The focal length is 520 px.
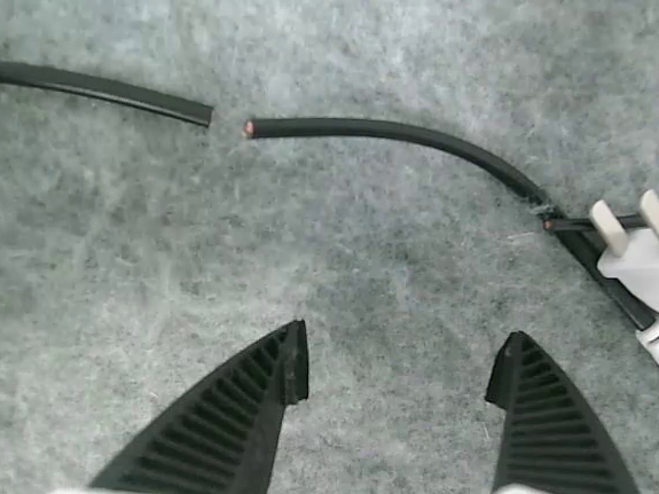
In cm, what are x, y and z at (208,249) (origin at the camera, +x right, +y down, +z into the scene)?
(-3.2, 0.1, 13.9)

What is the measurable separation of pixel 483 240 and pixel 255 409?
0.255 ft

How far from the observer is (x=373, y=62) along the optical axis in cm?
13.5

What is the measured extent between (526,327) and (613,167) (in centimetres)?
5.0

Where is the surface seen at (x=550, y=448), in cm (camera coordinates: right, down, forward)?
(3.9, 3.6, 8.9)

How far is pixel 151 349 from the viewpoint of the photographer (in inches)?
5.55

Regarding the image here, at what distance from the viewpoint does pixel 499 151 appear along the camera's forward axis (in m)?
0.138

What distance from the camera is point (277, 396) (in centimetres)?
10.8

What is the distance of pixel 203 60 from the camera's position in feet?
0.442

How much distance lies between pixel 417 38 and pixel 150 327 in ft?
0.341

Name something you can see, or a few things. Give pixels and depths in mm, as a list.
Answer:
- desk (319, 245): 139 mm

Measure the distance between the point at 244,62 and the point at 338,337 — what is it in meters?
0.076

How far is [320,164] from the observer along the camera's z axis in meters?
0.137

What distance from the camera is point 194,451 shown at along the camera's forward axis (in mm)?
86

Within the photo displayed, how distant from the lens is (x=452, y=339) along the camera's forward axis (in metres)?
0.142
